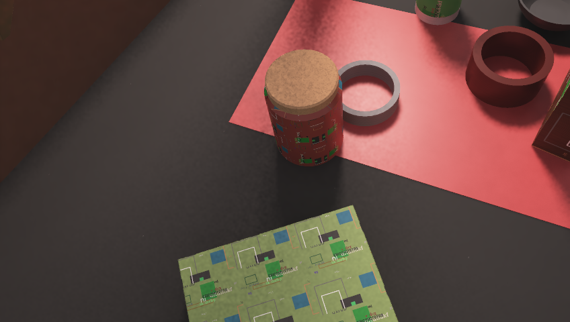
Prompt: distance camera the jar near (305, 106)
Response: 52.4 centimeters

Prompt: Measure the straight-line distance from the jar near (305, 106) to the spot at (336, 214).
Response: 12.2 centimeters

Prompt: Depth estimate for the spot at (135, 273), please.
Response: 60.0 centimeters

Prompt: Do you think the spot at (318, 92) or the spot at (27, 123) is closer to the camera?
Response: The spot at (318, 92)

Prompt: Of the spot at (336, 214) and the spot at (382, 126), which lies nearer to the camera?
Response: The spot at (336, 214)

